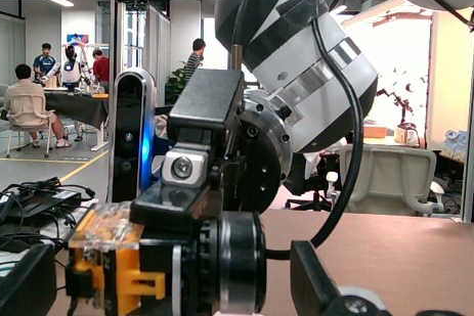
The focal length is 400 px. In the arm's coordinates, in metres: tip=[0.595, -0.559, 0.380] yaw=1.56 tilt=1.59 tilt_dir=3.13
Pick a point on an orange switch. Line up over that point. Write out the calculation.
Orange switch: pixel (119, 264)
Going straight down, the gripper lands at: (174, 269)
Offset right in the picture ≈ -0.024 m
Offset up in the picture ≈ 0.001 m
Picture right, in the arm's axes = (cos(yaw), sin(yaw)) = (cos(1.56), sin(1.56)) = (0.011, 1.000)
Picture up, in the arm's axes = (-sin(yaw), cos(yaw)) = (-1.000, 0.011)
Move = offset right × picture right + offset up × picture up = -0.024 × (0.011, 1.000) + 0.001 × (-1.000, 0.011) = (-0.001, -0.024) m
Goal = tip + move = (0.595, -0.559) + (-0.001, -0.024) = (0.594, -0.583) m
Length of the move = √((-0.001)² + (-0.024)²) = 0.024 m
Lined up already (within 0.02 m)? 0.024 ≥ 0.02, so no
